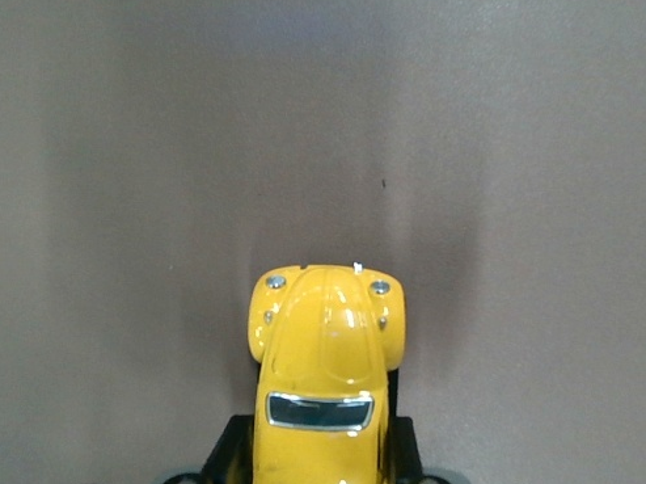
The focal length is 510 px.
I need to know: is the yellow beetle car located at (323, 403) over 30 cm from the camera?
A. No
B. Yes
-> A
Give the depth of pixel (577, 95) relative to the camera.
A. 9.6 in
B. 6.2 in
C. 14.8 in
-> B
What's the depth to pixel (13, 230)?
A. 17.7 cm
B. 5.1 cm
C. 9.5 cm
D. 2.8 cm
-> A
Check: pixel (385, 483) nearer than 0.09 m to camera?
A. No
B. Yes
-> A
